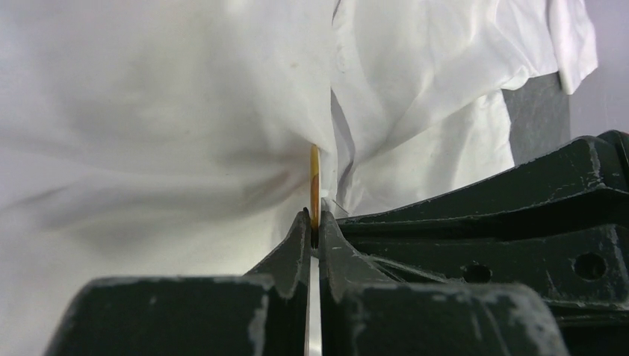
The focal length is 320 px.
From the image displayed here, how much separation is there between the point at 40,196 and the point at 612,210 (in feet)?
0.60

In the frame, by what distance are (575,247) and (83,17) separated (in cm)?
17.5

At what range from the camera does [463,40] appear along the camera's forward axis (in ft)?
0.86

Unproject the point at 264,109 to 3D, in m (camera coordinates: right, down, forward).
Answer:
(-0.023, -0.031, 0.146)

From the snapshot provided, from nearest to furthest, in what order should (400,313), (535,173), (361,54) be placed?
(400,313), (535,173), (361,54)

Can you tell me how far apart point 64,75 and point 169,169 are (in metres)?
0.05

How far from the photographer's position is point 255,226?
16.1 centimetres

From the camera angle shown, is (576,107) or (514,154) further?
(576,107)

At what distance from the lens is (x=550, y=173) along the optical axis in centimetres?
10.4

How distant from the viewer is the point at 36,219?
0.365 ft

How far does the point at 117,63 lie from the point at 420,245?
13.4 cm

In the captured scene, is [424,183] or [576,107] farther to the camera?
[576,107]

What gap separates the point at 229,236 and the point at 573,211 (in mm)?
135

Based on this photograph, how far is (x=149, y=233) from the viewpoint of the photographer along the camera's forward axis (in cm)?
13.3

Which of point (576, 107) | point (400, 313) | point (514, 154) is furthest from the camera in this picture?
point (576, 107)

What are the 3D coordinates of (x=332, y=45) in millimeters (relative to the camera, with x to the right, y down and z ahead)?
(10, -74, 181)

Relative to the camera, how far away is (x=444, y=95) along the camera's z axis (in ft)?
0.79

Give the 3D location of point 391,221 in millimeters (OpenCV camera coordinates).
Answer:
(32, 18, 134)

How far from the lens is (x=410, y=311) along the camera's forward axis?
1.24 inches

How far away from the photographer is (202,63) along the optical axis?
0.14m

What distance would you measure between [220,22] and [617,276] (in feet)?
0.51

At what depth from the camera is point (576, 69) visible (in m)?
0.46

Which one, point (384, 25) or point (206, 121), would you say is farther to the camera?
point (384, 25)
